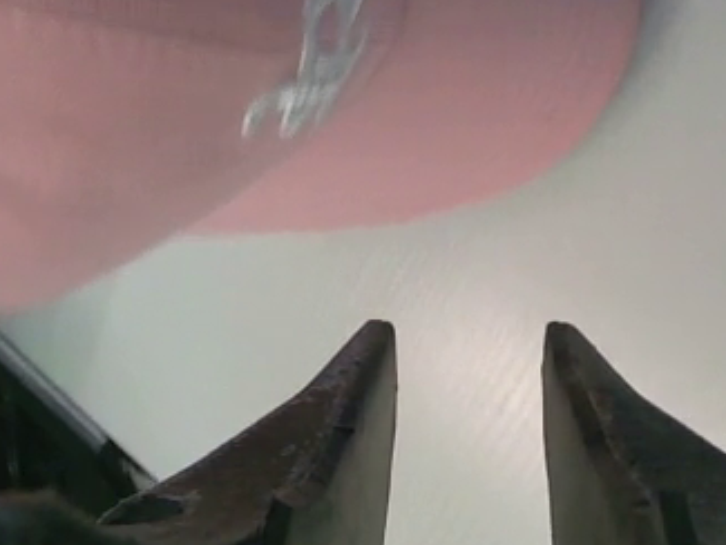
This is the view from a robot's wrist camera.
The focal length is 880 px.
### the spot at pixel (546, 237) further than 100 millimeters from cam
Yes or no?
Yes.

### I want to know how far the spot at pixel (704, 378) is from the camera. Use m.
Approx. 0.259 meters.

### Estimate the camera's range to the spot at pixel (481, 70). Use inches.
Approx. 7.8 inches.

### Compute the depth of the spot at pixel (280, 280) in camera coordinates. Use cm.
Approx. 34.3 centimeters.

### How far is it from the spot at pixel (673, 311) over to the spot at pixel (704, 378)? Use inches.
Approx. 0.9 inches.

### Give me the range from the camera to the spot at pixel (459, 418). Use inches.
Approx. 12.1 inches.

